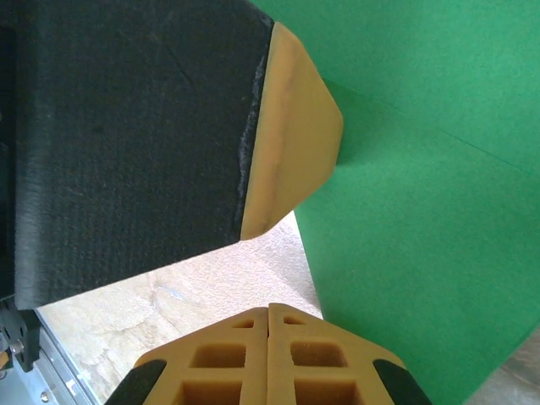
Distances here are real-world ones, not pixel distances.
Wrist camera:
The point at (305, 352) and the point at (52, 249) are 5 cm apart.
The actual distance between the point at (475, 172) and the point at (193, 113) is close to 6 cm.
Relative to the camera, the point at (193, 113) sits at a depth of 5 cm.
The point at (420, 233) appears at a camera distance of 8 cm.
